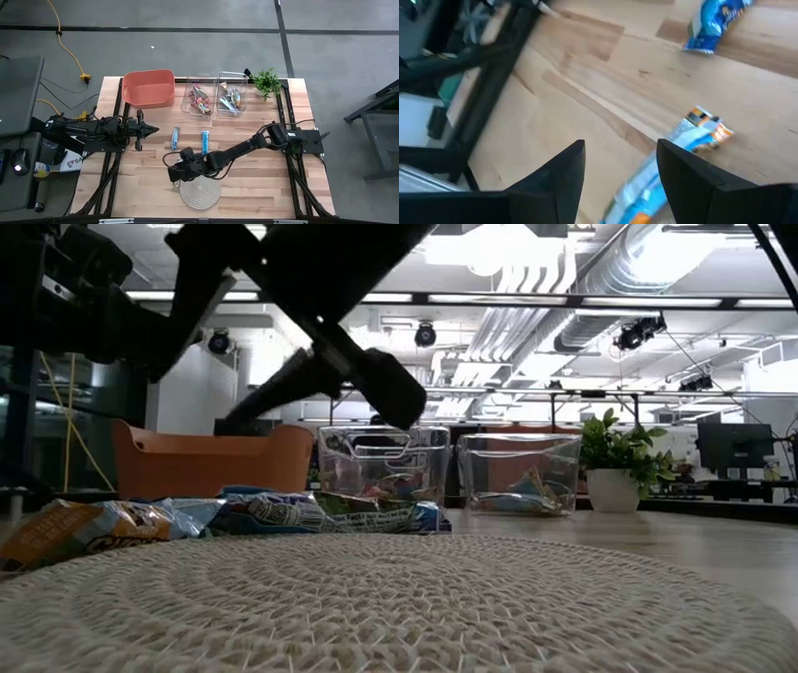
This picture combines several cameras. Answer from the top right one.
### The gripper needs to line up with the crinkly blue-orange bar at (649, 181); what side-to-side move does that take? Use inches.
right by 1.1 inches

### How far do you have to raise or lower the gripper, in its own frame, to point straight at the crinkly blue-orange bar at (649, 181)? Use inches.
down by 1.9 inches

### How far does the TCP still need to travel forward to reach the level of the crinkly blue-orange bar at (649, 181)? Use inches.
1.2 inches

